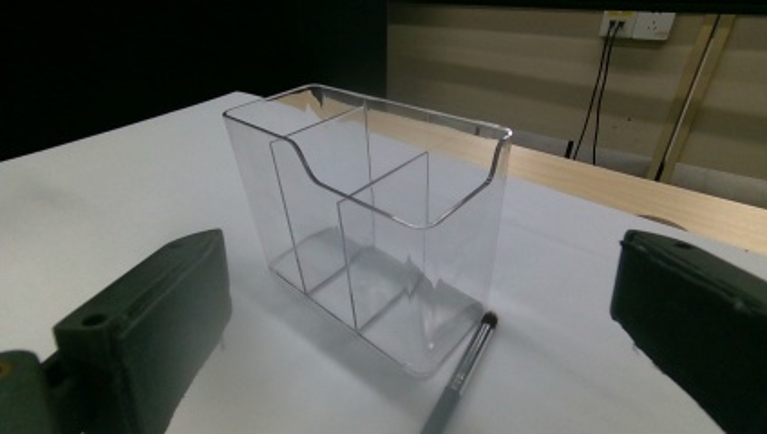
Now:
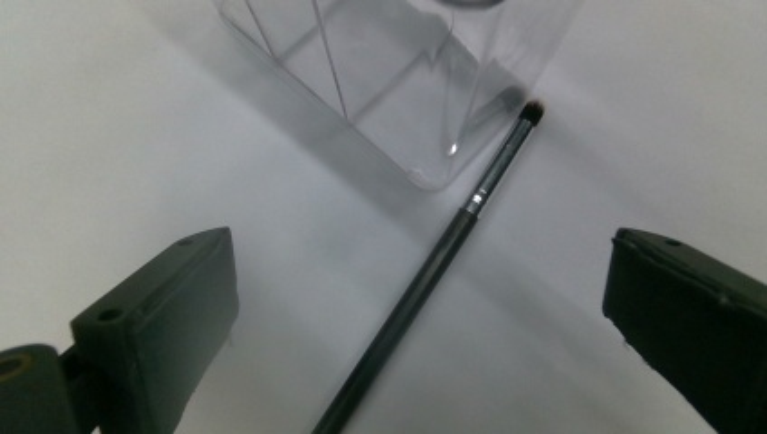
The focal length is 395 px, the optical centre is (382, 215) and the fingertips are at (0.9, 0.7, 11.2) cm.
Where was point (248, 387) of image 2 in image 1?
out of view
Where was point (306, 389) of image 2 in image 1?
out of view
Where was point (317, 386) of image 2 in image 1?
out of view
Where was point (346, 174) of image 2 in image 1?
[355, 369]
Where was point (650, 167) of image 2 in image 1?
[586, 354]
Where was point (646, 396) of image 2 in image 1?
out of view
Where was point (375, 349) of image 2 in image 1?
out of view
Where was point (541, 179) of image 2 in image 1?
[507, 368]
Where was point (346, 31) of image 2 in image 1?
[357, 274]
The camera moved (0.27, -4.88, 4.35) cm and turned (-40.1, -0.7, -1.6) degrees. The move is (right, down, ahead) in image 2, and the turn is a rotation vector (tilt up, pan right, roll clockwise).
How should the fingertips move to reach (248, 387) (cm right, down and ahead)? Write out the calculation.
Match in image 1: out of view, so can't triangulate
Depth ≈ 12.7 cm
Right of the camera = (x - centre x) · depth / focal length = (248 - 382) · 12.7 / 395 = -4.3 cm
Down from the camera = (y - centre y) · depth / focal length = (387 - 215) · 12.7 / 395 = 5.5 cm
Offset = (right, down, depth) - fingertips = (-4.3, 5.5, 12.7) - (0.9, 0.7, 11.2) = (-5.2, 4.8, 1.5) cm
Would the fingertips close on that exact spot? no
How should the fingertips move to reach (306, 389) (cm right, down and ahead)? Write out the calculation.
Match in image 1: out of view, so can't triangulate
Depth ≈ 12.6 cm
Right of the camera = (x - centre x) · depth / focal length = (306 - 382) · 12.6 / 395 = -2.4 cm
Down from the camera = (y - centre y) · depth / focal length = (389 - 215) · 12.6 / 395 = 5.6 cm
Offset = (right, down, depth) - fingertips = (-2.4, 5.6, 12.6) - (0.9, 0.7, 11.2) = (-3.3, 4.9, 1.4) cm
Would the fingertips close on that exact spot? no
